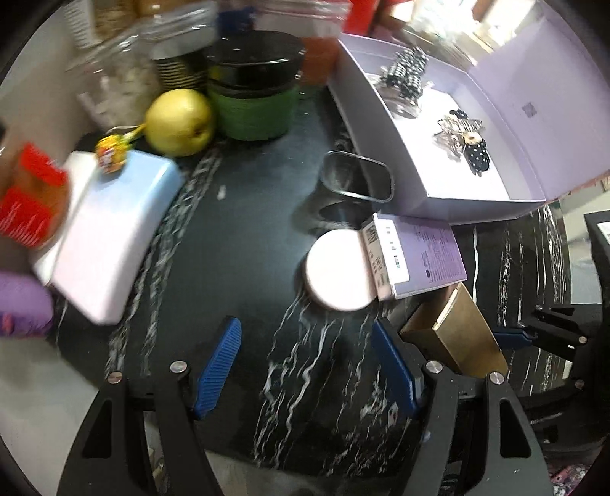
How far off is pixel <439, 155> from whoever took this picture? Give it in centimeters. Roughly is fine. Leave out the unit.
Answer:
20
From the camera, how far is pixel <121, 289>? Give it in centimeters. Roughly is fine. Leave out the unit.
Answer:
12
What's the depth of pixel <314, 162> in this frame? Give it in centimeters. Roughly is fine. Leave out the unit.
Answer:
18
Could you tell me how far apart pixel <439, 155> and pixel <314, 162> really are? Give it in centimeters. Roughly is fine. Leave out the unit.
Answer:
14
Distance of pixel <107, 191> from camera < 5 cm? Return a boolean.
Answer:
false
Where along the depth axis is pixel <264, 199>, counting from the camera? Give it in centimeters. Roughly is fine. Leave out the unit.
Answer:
17
